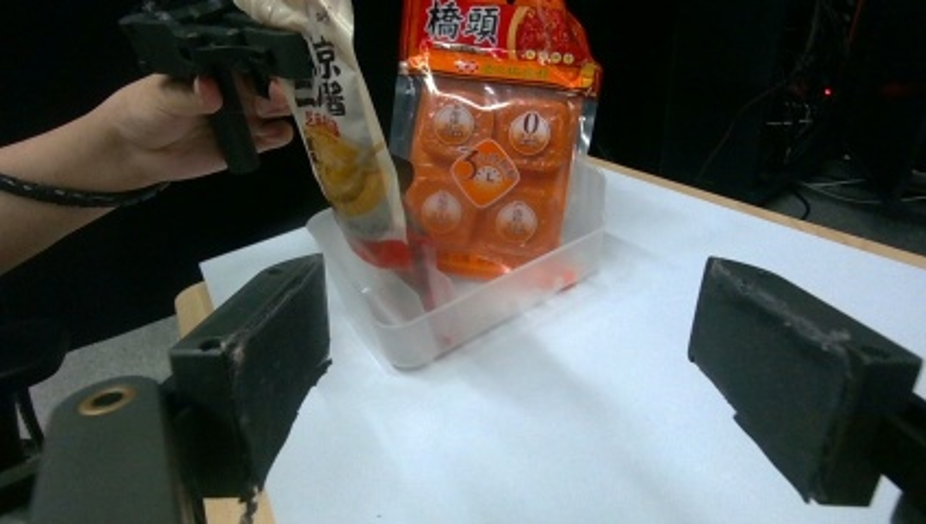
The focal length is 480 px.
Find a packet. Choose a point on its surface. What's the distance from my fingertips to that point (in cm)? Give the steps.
Where the fingertips would meet: at (499, 289), depth ≈ 11.2 cm
Packet: at (499, 70), depth ≈ 42.4 cm
Ahead = object depth - fingertip depth = 42.4 - 11.2 = 31.2 cm
Right of the fingertips ≈ 2.4 cm
Down from the fingertips ≈ -17.7 cm
Distance = √(ahead² + right² + down²) = √(31.2² + 2.4² + (-17.7)²) = 36.0 cm
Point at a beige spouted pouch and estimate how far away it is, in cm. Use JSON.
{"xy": [328, 103], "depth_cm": 24.4}
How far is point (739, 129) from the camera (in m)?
1.467
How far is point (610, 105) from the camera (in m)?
1.606
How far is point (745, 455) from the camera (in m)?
0.269
